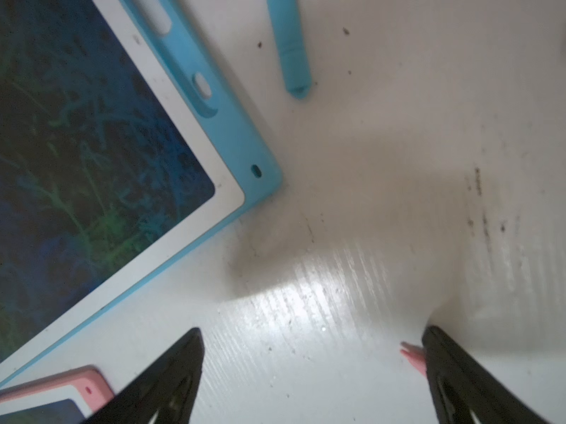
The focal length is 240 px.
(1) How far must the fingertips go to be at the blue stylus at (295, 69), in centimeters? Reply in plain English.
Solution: The straight-line distance between the gripper tips and the blue stylus at (295, 69) is 9.5 cm.
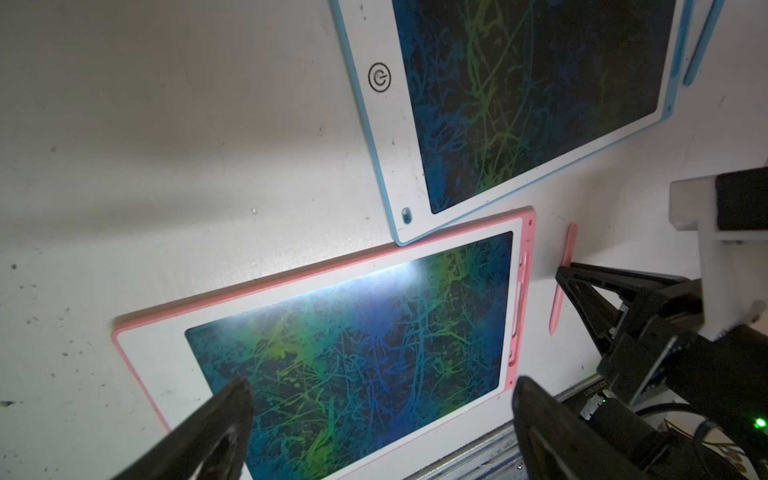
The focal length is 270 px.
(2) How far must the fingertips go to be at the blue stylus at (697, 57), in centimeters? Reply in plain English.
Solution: The straight-line distance between the gripper tips and the blue stylus at (697, 57) is 38.5 cm.
